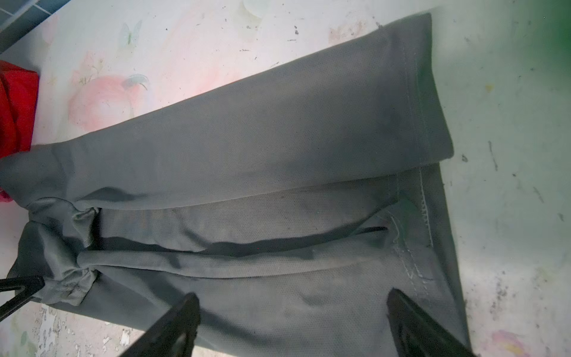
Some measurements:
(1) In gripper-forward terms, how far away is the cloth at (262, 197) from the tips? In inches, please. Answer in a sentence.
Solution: Along the tool axis, the cloth at (262, 197) sits beyond the tool tip by 3.8 in.
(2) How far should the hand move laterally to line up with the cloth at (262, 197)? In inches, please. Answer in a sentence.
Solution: The lateral shift required before the jaws line up with the cloth at (262, 197) is 0.9 in left.
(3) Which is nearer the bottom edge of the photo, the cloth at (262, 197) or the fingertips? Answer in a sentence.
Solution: The fingertips are closer to the bottom edge than the cloth at (262, 197).
